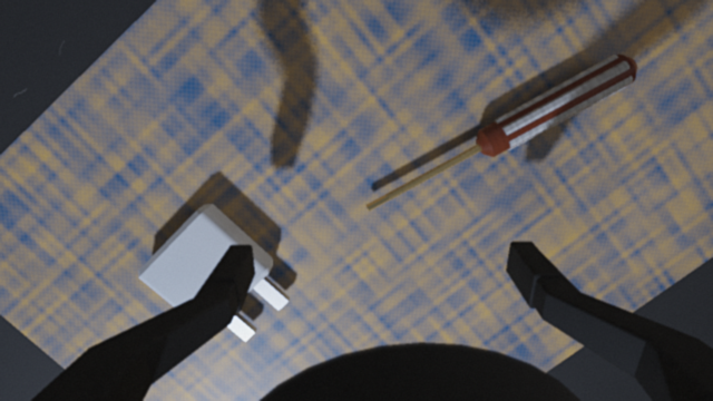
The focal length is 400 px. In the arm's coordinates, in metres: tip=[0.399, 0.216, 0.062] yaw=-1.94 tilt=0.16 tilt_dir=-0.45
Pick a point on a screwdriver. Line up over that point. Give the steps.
Screwdriver: pixel (537, 116)
Going straight down, the gripper lands at: (375, 231)
Gap right in the image ≈ 0.063 m
Gap up in the image ≈ 0.051 m
Image right, in the arm's axes = (cos(yaw), sin(yaw)) = (cos(-1.94), sin(-1.94)) = (-0.361, -0.933)
Image up, in the arm's axes = (-sin(yaw), cos(yaw)) = (0.933, -0.361)
Move = gap right · image right + gap up · image up = 0.063 · (-0.361, -0.933) + 0.051 · (0.933, -0.361) = (0.025, -0.077) m
Target = tip + move = (0.399, 0.216) + (0.025, -0.077) = (0.424, 0.139) m
Length of the move = √(0.025² + (-0.077)²) = 0.081 m
Lined up already (within 0.02 m)? 0.081 ≥ 0.02, so no
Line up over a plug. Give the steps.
Plug: pixel (199, 257)
Going straight down, the gripper lands at: (375, 231)
Gap right in the image ≈ -0.074 m
Gap up in the image ≈ -0.005 m
Image right, in the arm's axes = (cos(yaw), sin(yaw)) = (cos(-1.94), sin(-1.94)) = (-0.361, -0.933)
Image up, in the arm's axes = (-sin(yaw), cos(yaw)) = (0.933, -0.361)
Move = gap right · image right + gap up · image up = -0.074 · (-0.361, -0.933) + (-0.005) · (0.933, -0.361) = (0.022, 0.071) m
Target = tip + move = (0.399, 0.216) + (0.022, 0.071) = (0.421, 0.287) m
Length of the move = √(0.022² + 0.071²) = 0.074 m
Lined up already (within 0.02 m)? 0.074 ≥ 0.02, so no
